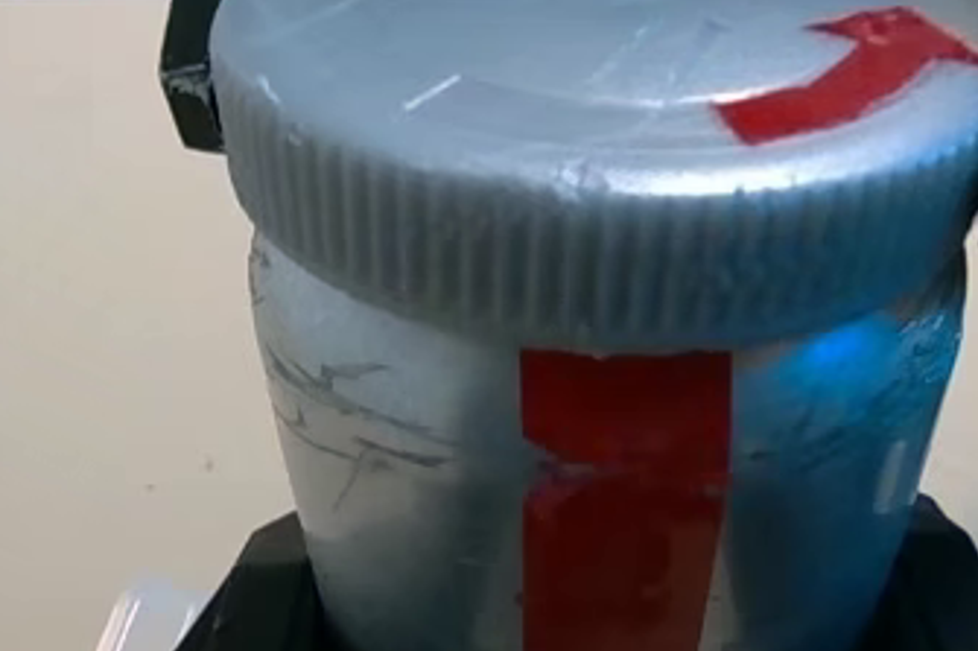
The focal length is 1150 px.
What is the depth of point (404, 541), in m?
0.081
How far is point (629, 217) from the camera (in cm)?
6.2
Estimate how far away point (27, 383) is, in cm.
35.9
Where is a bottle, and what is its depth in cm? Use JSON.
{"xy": [634, 646], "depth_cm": 8.2}
